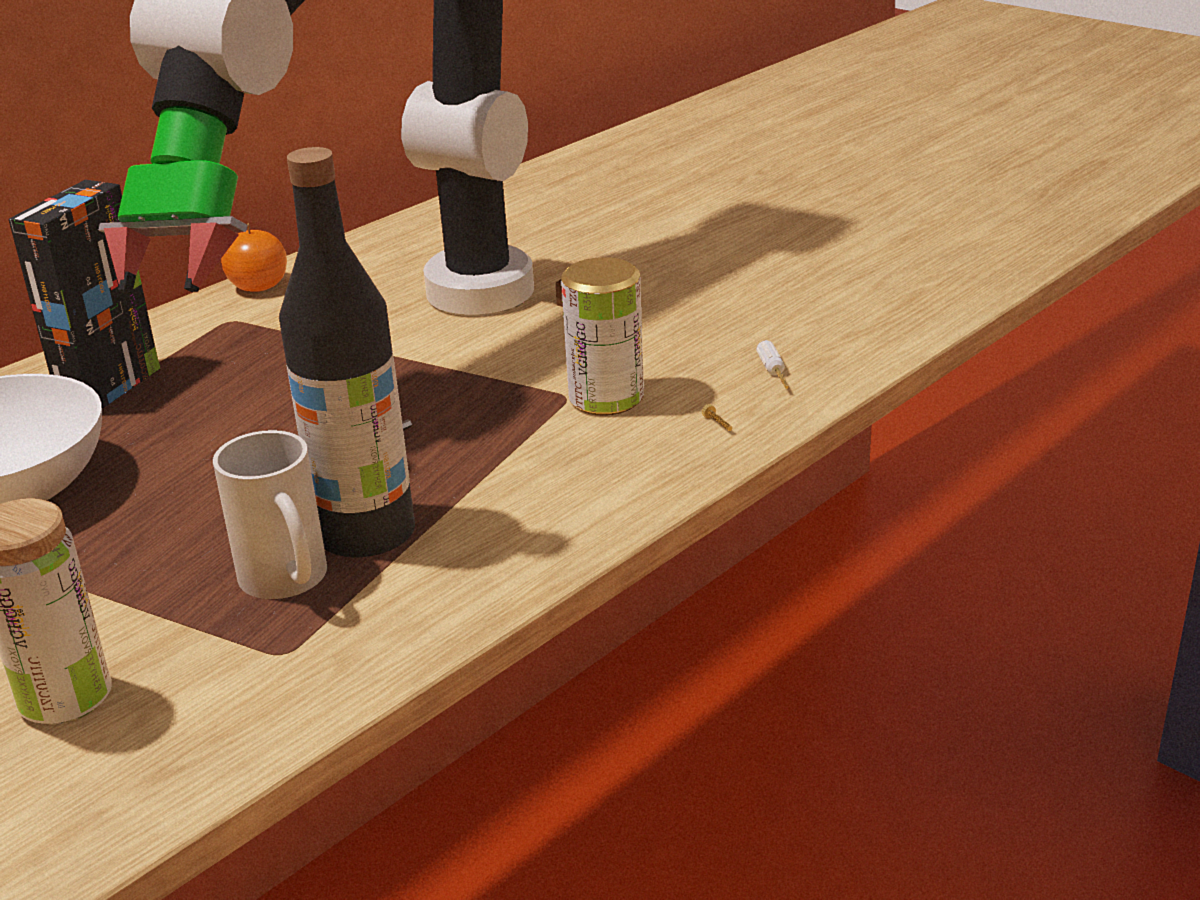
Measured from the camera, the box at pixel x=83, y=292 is 1.3 m away.
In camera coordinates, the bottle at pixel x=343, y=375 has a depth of 1.0 m.
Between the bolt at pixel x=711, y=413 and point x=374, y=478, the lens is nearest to point x=374, y=478.
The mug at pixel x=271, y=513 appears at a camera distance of 1.0 m.
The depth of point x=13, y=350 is 1.5 m.
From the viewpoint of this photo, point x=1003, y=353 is 3.4 m away.
